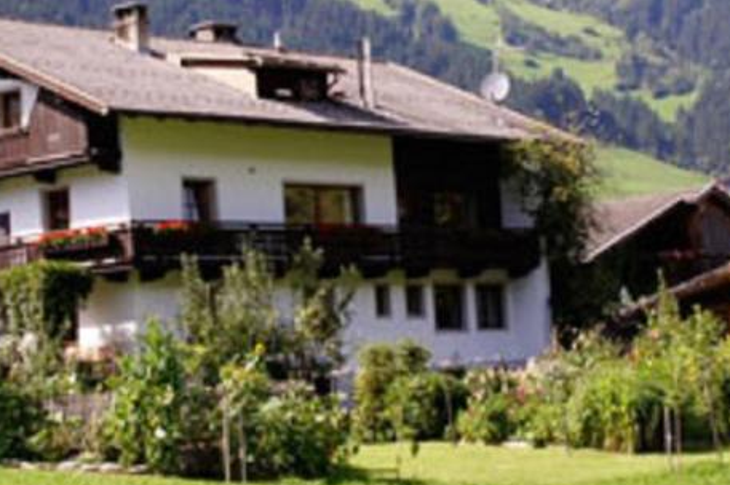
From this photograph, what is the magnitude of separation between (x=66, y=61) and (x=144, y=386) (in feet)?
55.0

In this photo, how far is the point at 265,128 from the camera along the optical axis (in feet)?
132

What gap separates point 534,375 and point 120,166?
10664 millimetres

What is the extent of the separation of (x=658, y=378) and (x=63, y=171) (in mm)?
14957

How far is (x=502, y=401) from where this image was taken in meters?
31.0

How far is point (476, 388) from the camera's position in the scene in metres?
32.0

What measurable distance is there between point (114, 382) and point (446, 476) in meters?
4.78

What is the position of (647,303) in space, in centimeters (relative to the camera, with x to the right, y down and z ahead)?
(623, 135, 4075)

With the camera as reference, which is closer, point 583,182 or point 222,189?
point 222,189

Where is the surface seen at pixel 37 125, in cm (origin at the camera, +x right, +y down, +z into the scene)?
(-686, -246, 3883)

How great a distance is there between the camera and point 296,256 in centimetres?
3883

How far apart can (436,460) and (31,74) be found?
47.0ft

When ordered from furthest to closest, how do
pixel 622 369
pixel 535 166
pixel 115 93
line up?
pixel 535 166, pixel 115 93, pixel 622 369

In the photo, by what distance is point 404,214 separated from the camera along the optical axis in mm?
44223

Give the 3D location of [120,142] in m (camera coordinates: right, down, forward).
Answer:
(-4.98, -2.04, 37.75)

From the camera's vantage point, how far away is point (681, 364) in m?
28.4

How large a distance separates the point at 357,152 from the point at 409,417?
12.0 meters

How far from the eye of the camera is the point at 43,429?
1019 inches

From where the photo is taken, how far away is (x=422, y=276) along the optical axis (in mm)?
44283

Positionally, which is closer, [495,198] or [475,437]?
[475,437]

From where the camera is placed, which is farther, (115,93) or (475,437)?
(115,93)

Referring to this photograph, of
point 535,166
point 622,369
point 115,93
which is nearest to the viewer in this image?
point 622,369

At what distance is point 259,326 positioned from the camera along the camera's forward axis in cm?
3317
